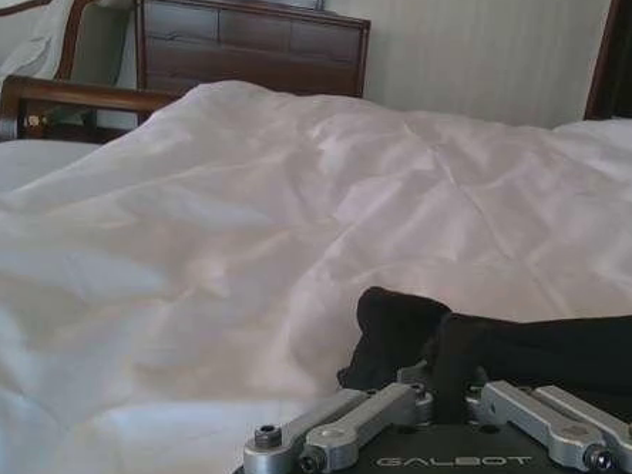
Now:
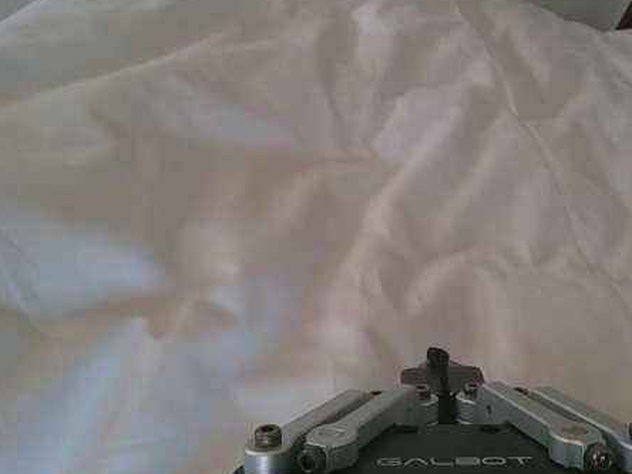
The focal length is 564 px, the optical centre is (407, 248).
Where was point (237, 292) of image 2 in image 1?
[224, 284]
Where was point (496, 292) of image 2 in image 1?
[423, 275]
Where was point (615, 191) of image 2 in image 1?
[539, 218]
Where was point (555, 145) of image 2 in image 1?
[486, 196]
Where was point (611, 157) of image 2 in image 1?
[538, 199]
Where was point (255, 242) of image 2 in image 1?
[237, 263]
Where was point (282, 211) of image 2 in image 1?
[258, 250]
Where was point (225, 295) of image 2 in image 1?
[216, 286]
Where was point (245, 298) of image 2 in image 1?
[230, 287]
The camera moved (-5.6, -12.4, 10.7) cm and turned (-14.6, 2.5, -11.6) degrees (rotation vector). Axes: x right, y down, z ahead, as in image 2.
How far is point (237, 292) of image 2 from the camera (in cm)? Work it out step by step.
Same point in image 1: (224, 284)
Lens distortion: small
Without the rotation = (224, 284) rotated by (14.6, -2.5, 11.6) degrees = (203, 97)
Parallax in y = 97 - 292 = -195 px
Pixels from centre = 97 - 248 = -151 px
Depth = (focal length · move down - pixels from centre · move ahead) / parallax = (564 · (-12.4) - (-151) · 10.7) / (-195) = (-6993.6 - (-1615.7)) / (-195) = -5377.9 / (-195) = 27.6 cm
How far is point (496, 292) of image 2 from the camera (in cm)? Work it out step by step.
Same point in image 1: (423, 275)
Lens distortion: small
Without the rotation = (423, 275) rotated by (14.6, -2.5, 11.6) degrees = (407, 131)
Parallax in y = 131 - 292 = -161 px
Pixels from centre = 131 - 248 = -117 px
Depth = (focal length · move down - pixels from centre · move ahead) / parallax = (564 · (-12.4) - (-117) · 10.7) / (-161) = (-6993.6 - (-1251.9)) / (-161) = -5741.7 / (-161) = 35.7 cm
